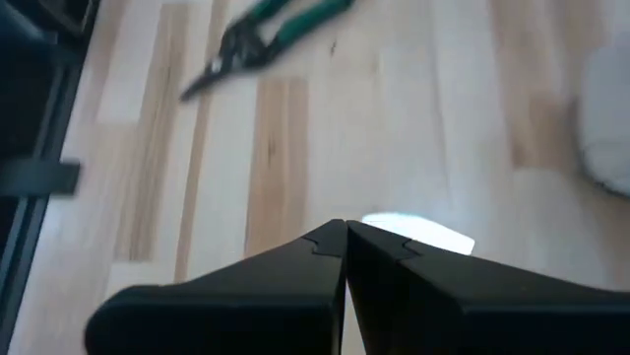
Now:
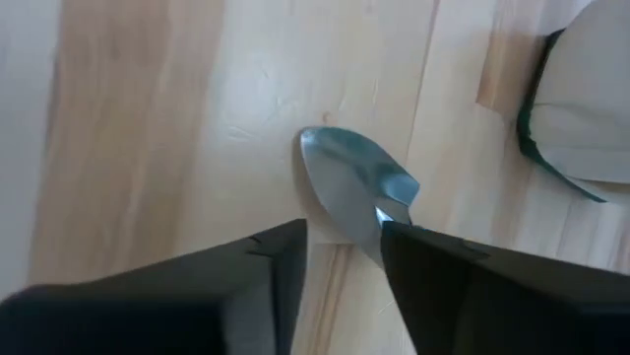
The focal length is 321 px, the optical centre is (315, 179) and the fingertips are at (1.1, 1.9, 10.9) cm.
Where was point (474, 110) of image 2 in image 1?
[516, 175]
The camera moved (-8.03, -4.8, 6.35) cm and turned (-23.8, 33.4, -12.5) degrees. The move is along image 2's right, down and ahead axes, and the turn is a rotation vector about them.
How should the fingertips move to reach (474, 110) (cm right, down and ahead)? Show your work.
Same point in image 1: (516, 175)
Lens distortion: small
With the camera's turn undone = (516, 175) rotated by (23.8, -33.4, 12.5) degrees = (323, 64)
Shift in x = 323 − 474 = -151 px
Pixels from centre = 323 − 315 = 8 px
Depth = (focal length × move right − pixels from centre × move ahead) / shift = (321 × (-8.03) − 8 × 6.35) / (-151) = (-2577.63 − 50.8) / (-151) = -2628.43 / (-151) = 17.4 cm
Right of the camera = (x − centre x) × depth / focal length = (474 − 315) × 17.4 / 321 = 8.6 cm
Down from the camera = (y − centre y) × depth / focal length = (110 − 179) × 17.4 / 321 = -3.7 cm
From the fingertips = (right, down, depth) − fingertips = (8.6, -3.7, 17.4) − (1.1, 1.9, 10.9) = (7.5, -5.6, 6.5) cm
Between the fingers? no
